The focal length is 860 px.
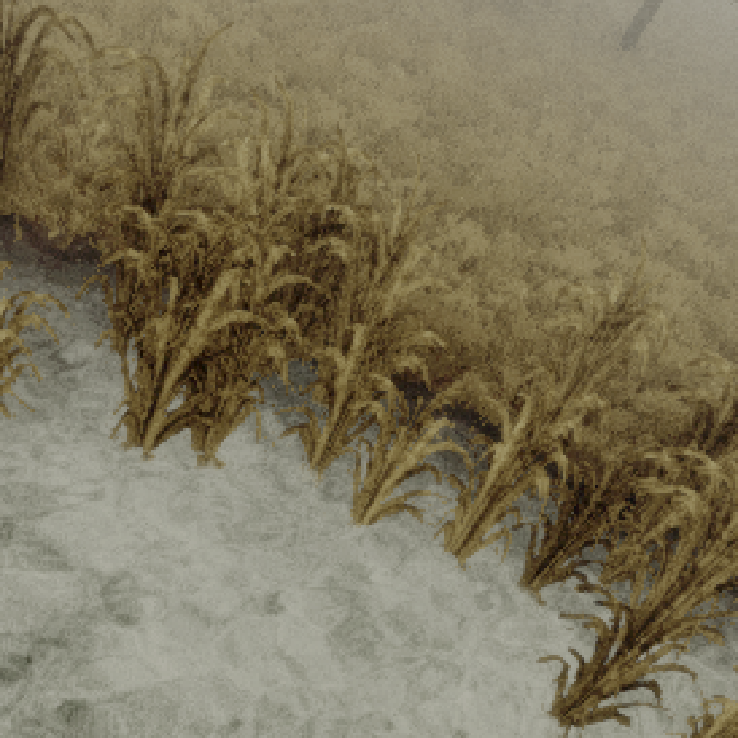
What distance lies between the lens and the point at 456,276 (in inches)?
339

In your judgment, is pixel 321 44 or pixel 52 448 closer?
pixel 52 448

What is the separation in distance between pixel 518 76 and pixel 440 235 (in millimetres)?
7417

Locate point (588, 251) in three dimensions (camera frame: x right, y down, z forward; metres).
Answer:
(2.56, -1.34, 10.02)

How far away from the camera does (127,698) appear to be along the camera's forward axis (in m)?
4.43

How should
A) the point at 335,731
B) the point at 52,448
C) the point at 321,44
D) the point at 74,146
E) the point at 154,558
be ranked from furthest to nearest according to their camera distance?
the point at 321,44 → the point at 74,146 → the point at 52,448 → the point at 154,558 → the point at 335,731

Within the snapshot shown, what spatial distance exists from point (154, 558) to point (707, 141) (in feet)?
52.3

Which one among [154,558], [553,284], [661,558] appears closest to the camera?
[154,558]

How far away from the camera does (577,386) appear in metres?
6.98

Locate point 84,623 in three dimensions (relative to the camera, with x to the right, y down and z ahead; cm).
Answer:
(-155, 140, 467)

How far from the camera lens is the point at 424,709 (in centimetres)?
503

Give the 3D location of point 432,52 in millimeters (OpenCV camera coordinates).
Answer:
(1089, -5317, 14846)

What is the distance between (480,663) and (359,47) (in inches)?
410

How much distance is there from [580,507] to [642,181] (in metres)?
8.68

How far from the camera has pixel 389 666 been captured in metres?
5.17

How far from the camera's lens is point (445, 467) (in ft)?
22.1

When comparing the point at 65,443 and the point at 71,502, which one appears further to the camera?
the point at 65,443

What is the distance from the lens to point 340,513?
19.7 ft

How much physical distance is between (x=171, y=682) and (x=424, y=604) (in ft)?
5.80

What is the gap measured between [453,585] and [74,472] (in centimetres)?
261

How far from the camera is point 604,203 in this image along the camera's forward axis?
12456mm

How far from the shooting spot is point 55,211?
733cm

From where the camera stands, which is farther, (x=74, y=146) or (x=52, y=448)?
(x=74, y=146)
